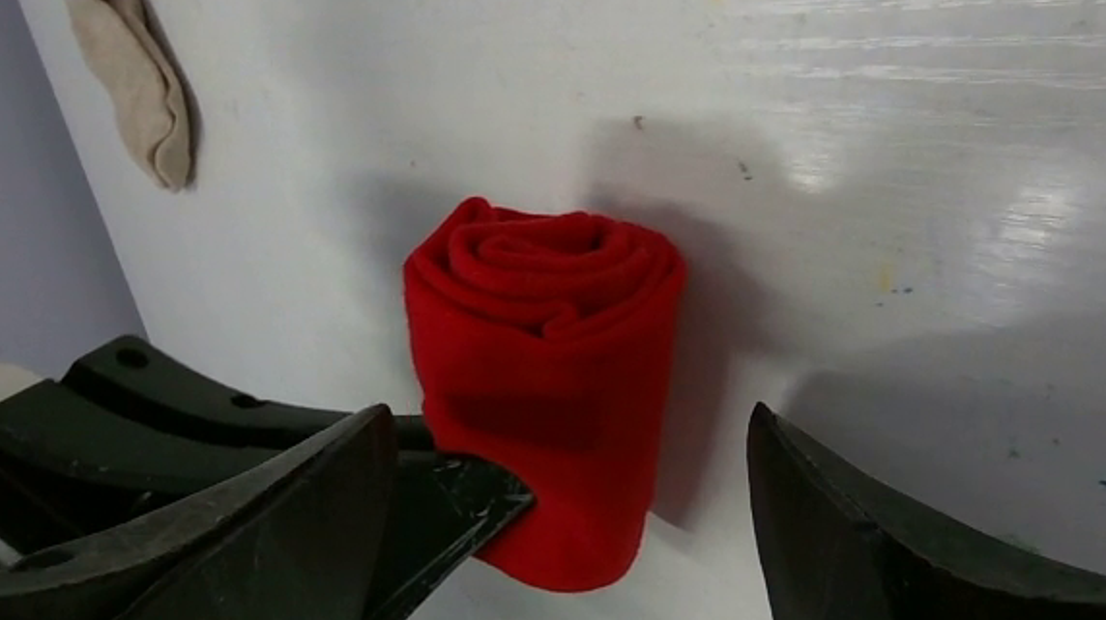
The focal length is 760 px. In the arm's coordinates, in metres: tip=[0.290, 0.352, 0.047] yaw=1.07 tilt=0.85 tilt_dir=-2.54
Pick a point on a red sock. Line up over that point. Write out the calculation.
Red sock: at (538, 313)
Going straight down, the gripper lands at: (681, 363)
Offset right in the image: about -0.002 m
Offset up in the image: about 0.026 m
Image right, in the arm's axes = (cos(yaw), sin(yaw)) = (cos(1.07), sin(1.07)) = (0.480, 0.877)
Image up, in the arm's axes = (-sin(yaw), cos(yaw)) = (-0.877, 0.480)
Move = offset right * image right + offset up * image up = -0.002 * (0.480, 0.877) + 0.026 * (-0.877, 0.480) = (-0.024, 0.011) m
New position = tip + move = (0.290, 0.352) + (-0.024, 0.011) = (0.266, 0.363) m
Distance to move = sqrt((-0.024)^2 + 0.011^2) = 0.026 m
Already lined up (within 0.02 m)? 0.026 >= 0.02, so no
